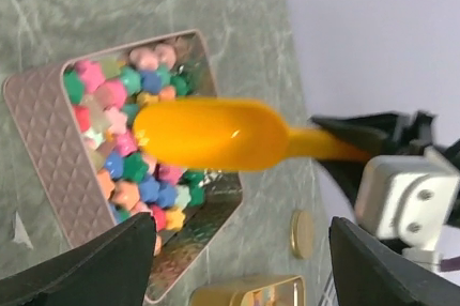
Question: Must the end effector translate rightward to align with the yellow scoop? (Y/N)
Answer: N

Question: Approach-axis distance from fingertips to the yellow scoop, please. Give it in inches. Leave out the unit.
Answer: 6

